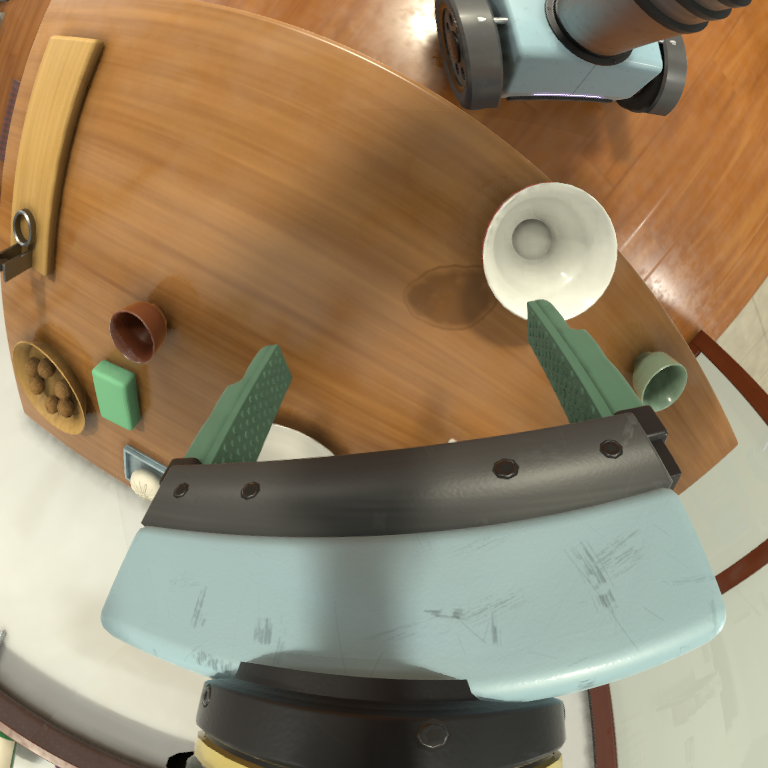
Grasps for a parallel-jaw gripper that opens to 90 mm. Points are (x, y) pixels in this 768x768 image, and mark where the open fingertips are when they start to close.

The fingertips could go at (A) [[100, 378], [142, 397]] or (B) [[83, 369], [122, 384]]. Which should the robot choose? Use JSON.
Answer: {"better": "A", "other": "finger_hits_object"}

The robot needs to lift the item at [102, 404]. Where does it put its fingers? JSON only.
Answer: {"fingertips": [[96, 360], [140, 380]]}

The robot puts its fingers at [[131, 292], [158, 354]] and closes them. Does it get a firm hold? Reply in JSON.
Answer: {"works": true}

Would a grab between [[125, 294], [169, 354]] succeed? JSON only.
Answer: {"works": true}

